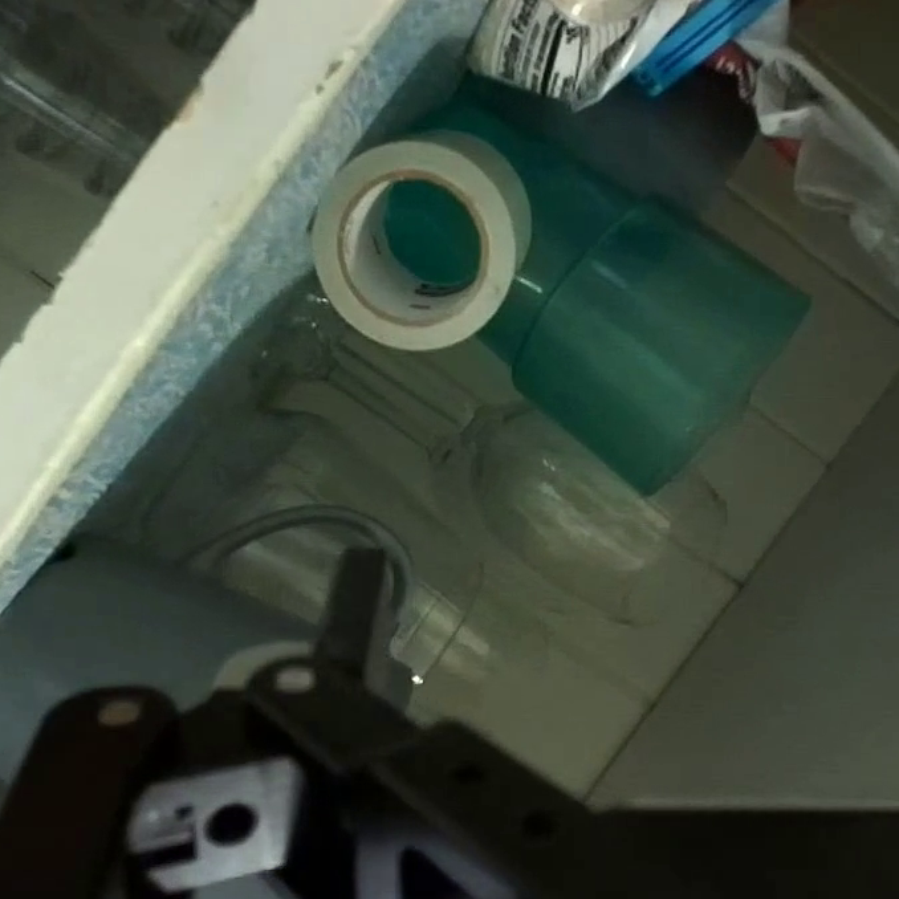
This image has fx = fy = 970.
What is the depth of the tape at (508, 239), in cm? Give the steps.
True span ≈ 5.6 cm
Edges: (395, 141), (453, 345)
Apparent span = √((453 - 395)² + (345 - 141)²) = 212 px
Distance from the camera = focal length × true span / apparent span = 970 × 5.6 / 212 = 25.6 cm
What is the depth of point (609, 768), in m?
0.546
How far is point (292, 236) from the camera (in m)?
0.263
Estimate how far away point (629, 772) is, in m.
0.529
